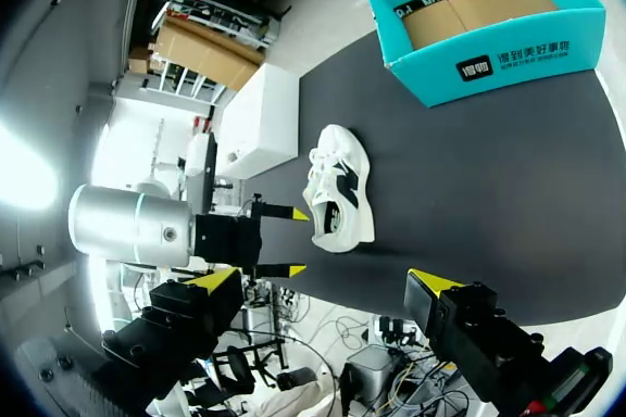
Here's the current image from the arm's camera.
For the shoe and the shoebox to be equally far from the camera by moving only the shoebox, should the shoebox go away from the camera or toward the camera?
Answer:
away from the camera
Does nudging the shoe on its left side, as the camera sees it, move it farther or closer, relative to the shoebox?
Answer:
closer
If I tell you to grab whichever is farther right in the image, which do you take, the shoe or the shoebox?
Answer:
the shoebox
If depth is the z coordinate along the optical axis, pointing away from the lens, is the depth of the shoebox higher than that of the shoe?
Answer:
no
